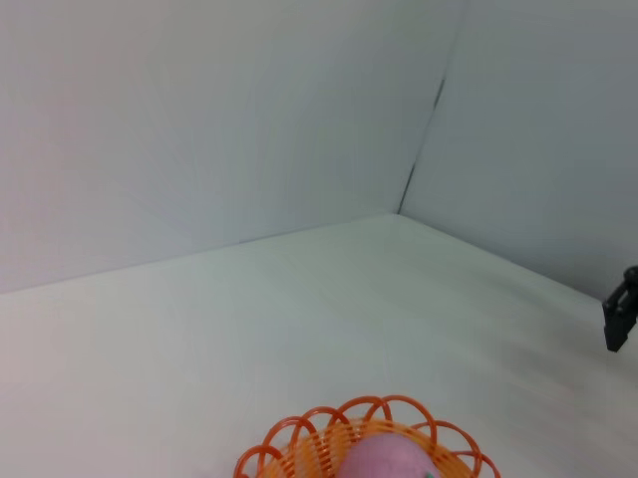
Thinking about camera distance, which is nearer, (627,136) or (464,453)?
(464,453)

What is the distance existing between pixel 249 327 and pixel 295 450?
7.66 inches

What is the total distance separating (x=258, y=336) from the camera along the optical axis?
0.49m

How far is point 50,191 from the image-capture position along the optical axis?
0.45 m

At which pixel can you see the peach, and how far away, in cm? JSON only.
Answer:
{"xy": [384, 461], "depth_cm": 28.9}

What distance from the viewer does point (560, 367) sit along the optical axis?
585mm

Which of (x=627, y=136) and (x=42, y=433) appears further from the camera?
(x=627, y=136)

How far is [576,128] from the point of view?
78.7cm

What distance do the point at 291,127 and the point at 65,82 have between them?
265 mm

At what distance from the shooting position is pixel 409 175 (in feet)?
3.02

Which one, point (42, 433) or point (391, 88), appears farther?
point (391, 88)

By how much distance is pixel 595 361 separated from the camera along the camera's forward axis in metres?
0.62

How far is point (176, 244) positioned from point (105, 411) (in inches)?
9.17

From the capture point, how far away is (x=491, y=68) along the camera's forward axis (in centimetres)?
83.9

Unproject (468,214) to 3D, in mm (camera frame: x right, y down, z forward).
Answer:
(230, -40, 896)

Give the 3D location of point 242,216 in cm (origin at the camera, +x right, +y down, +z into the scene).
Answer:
(-7.3, -2.7, 63.9)

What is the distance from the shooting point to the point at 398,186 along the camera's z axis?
0.91 m

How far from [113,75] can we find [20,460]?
26.9 cm
